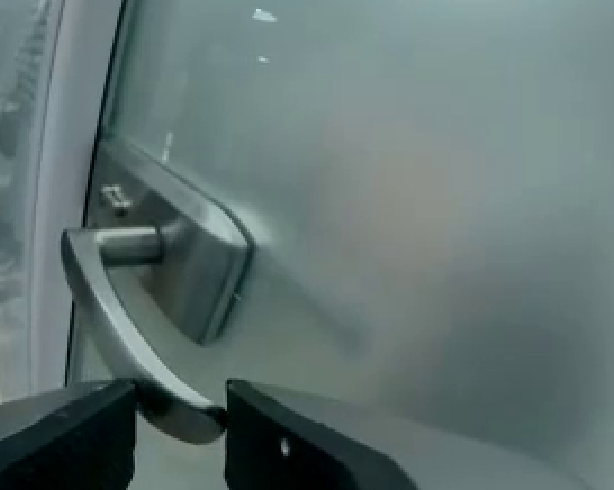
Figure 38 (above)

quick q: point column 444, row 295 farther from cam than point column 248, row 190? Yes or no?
No.
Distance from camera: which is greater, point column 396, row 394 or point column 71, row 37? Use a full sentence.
Comparing point column 71, row 37 and point column 396, row 394, the more distant object is point column 71, row 37.
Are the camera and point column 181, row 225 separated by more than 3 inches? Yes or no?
Yes.
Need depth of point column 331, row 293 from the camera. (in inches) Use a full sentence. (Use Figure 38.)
The depth at point column 331, row 293 is 5.7 inches.
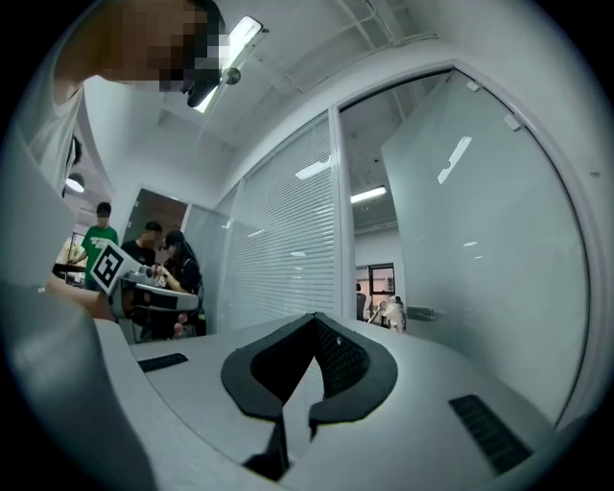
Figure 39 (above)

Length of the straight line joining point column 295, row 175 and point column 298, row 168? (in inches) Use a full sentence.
The direct distance between point column 295, row 175 and point column 298, row 168 works out to 1.7 inches.
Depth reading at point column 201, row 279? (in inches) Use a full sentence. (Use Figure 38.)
The distance from the camera to point column 201, row 279 is 6.4 inches.
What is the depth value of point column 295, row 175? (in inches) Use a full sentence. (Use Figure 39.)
The z-distance from the camera to point column 295, row 175 is 33.5 inches.
